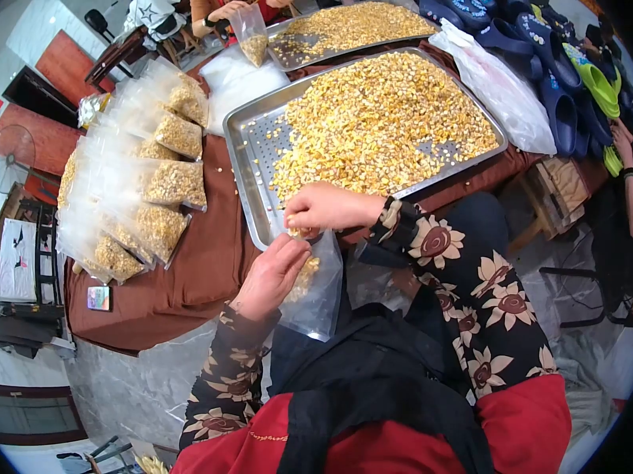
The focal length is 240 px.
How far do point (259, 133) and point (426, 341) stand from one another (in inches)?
22.51

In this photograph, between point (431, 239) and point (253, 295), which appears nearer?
point (431, 239)

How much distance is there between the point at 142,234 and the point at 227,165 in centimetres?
26.5

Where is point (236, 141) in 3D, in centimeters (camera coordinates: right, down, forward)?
(-18.9, -22.9, 53.0)

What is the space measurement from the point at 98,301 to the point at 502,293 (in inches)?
39.01

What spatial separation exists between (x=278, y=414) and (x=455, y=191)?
1.573ft

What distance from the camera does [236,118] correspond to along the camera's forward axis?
0.549 metres

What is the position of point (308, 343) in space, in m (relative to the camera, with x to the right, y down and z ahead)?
(-0.013, 0.204, 0.437)

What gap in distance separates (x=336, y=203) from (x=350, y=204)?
1.6cm

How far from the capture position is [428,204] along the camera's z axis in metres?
0.418

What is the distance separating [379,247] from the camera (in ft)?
0.966

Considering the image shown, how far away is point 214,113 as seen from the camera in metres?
0.583

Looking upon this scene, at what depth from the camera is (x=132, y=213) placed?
0.469m

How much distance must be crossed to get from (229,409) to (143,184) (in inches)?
20.12

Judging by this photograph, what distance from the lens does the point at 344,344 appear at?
0.420 m

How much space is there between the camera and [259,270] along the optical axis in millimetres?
304

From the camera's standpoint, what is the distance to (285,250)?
0.308 meters

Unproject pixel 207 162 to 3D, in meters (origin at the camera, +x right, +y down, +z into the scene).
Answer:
(-0.281, -0.193, 0.566)

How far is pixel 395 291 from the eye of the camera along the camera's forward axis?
1053 millimetres
